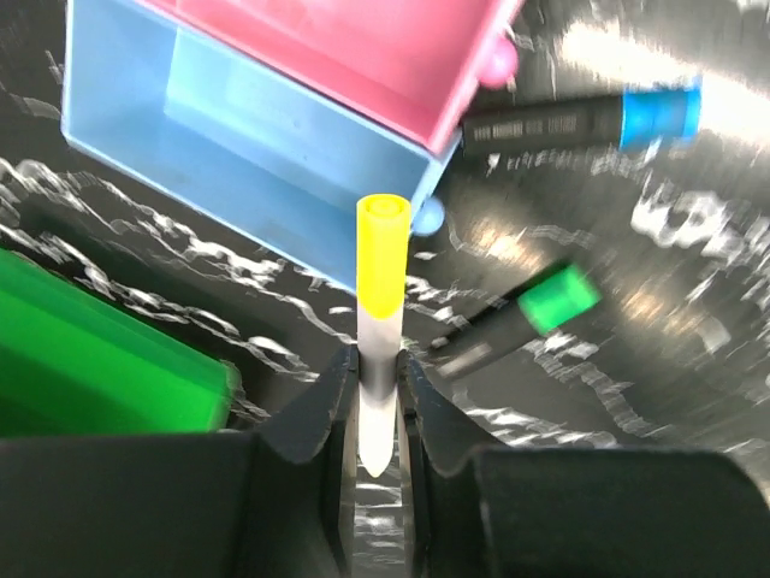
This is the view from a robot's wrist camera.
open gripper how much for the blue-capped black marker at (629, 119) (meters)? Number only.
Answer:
0.021
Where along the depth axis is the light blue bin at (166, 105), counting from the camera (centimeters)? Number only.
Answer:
27.1
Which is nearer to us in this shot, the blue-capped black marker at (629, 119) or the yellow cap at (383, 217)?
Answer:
yellow cap
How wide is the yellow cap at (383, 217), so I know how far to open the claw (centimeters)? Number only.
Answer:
1.2
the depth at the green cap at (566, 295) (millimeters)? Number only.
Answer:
254
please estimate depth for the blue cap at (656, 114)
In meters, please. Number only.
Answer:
0.209
